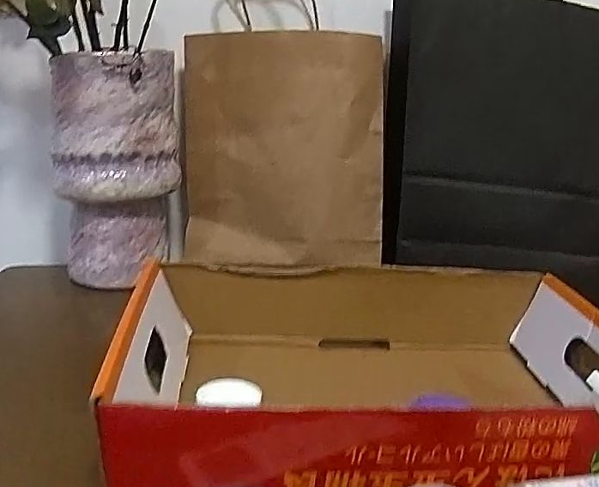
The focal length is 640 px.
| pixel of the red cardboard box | [335, 462] |
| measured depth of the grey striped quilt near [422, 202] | no grey striped quilt in view |
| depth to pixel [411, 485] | 298 millimeters |
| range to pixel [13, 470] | 326 millimeters |
